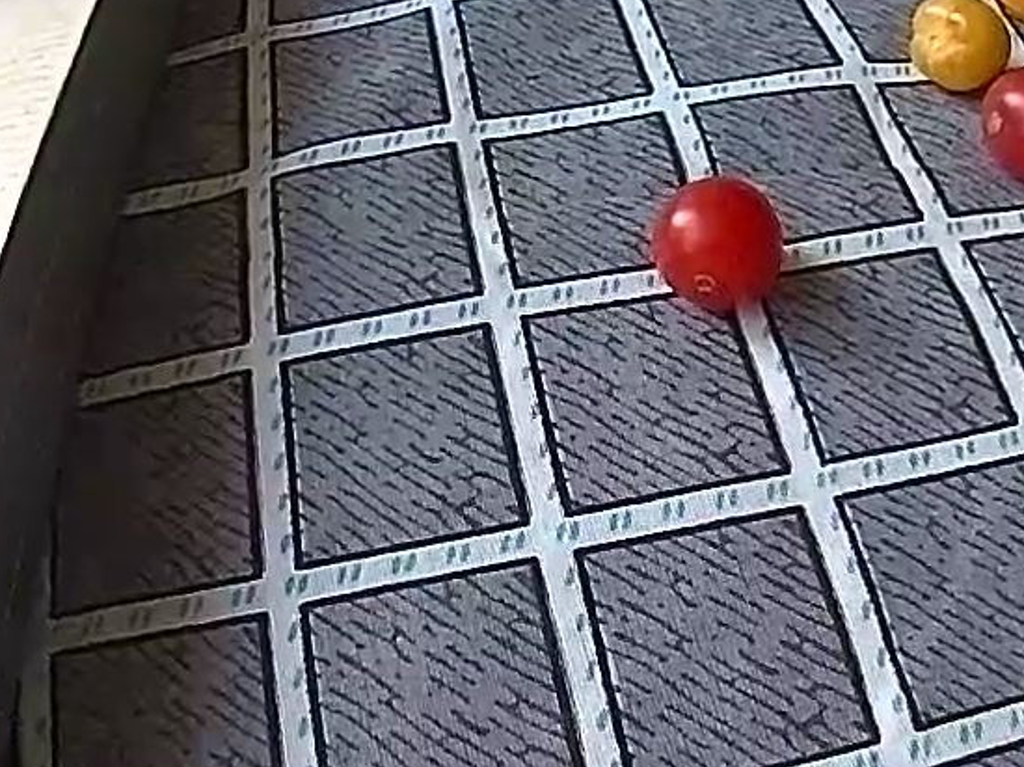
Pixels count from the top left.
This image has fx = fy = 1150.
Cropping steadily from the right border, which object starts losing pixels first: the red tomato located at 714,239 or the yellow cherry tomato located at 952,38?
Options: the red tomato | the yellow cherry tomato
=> the yellow cherry tomato
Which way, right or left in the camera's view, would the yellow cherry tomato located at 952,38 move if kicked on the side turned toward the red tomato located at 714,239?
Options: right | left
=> right
